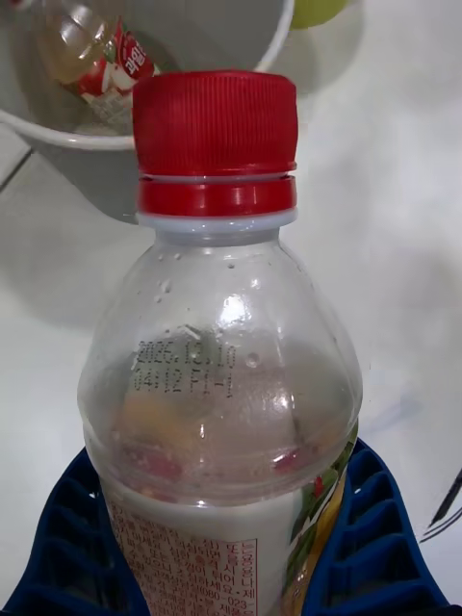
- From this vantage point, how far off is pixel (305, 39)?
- approx. 44.8 cm
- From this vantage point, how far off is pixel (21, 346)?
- approx. 39.2 cm
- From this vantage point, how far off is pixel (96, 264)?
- approx. 40.5 cm
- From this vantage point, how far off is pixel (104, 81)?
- approx. 28.1 cm
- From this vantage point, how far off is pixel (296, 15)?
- approx. 42.4 cm
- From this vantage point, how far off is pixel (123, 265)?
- approx. 40.7 cm
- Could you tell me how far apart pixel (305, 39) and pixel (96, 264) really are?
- approx. 36.3 cm
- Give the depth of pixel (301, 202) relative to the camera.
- approx. 43.4 cm
